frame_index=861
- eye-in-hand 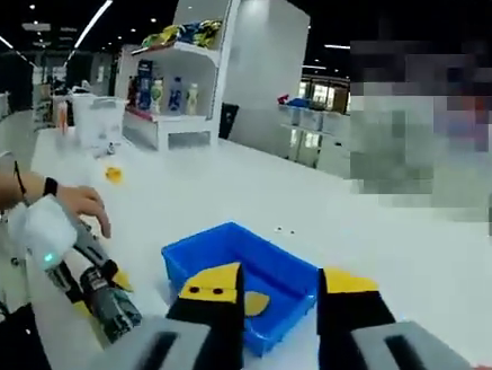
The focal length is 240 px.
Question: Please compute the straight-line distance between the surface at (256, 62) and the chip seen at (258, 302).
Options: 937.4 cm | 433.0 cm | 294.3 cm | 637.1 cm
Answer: 294.3 cm

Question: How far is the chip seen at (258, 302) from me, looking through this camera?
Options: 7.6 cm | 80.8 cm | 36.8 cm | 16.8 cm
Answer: 36.8 cm

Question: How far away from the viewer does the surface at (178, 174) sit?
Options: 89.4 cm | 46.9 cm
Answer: 89.4 cm

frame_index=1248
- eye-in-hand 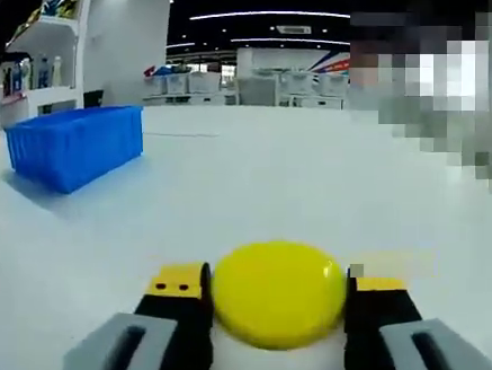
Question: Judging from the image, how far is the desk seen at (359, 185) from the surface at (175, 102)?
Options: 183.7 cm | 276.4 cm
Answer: 276.4 cm

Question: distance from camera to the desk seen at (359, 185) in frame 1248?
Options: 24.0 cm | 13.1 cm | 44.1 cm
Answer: 24.0 cm

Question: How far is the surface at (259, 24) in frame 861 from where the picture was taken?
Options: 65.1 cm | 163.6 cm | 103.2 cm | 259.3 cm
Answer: 259.3 cm

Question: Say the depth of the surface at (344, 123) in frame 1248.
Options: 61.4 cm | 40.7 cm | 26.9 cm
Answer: 61.4 cm

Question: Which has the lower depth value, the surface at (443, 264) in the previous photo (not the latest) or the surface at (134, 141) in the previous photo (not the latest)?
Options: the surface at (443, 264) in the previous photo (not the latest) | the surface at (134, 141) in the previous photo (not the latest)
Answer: the surface at (443, 264) in the previous photo (not the latest)

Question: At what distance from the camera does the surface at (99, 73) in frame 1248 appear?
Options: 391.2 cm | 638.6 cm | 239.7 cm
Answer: 239.7 cm

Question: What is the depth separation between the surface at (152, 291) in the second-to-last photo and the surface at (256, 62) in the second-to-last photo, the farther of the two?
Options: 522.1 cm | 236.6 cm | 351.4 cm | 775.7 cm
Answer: 236.6 cm

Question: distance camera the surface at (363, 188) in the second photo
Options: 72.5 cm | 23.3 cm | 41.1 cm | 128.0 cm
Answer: 23.3 cm

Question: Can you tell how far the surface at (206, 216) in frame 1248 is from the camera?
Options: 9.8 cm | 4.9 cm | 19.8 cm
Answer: 19.8 cm

